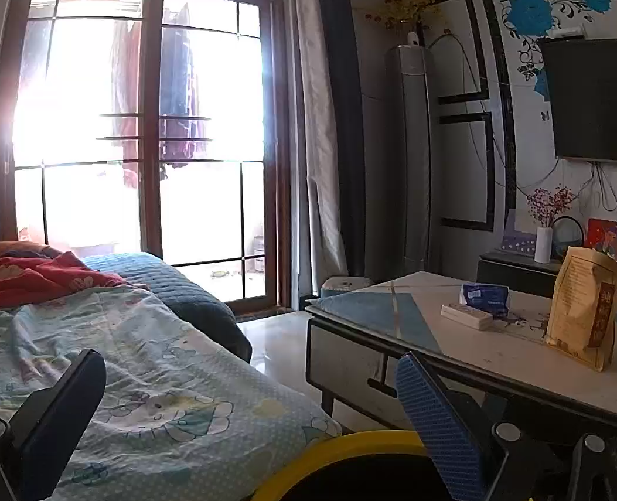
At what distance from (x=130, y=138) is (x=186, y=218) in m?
0.57

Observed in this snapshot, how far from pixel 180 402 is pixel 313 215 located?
74.97 inches

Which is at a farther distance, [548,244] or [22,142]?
[548,244]

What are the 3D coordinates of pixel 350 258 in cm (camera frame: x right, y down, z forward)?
(26.7, 5.1, 229.3)

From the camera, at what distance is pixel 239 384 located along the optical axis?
1.243 feet

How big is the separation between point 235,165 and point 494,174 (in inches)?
68.33

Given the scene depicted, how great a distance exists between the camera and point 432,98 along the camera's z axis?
2.27m

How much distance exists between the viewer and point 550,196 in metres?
1.76

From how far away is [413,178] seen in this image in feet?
7.65

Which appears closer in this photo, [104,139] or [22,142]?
[22,142]

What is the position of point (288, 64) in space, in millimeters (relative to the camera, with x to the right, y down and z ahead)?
(-94, -1225, 2145)

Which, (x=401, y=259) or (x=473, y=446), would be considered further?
(x=401, y=259)

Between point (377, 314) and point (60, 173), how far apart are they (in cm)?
166.6

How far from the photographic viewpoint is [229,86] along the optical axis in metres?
2.06

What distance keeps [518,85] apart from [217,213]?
2182 millimetres

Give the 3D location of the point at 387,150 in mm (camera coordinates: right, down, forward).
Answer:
(570, -693, 2430)

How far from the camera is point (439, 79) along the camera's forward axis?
239.6cm

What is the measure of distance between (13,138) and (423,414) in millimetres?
2040

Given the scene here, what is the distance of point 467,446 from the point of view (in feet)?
0.23

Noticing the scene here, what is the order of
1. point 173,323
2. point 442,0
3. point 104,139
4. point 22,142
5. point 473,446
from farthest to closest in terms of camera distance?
point 442,0 > point 104,139 > point 22,142 > point 173,323 > point 473,446

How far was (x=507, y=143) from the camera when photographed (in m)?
2.08

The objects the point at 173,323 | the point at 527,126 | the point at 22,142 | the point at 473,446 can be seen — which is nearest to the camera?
the point at 473,446

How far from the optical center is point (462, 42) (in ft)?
7.13
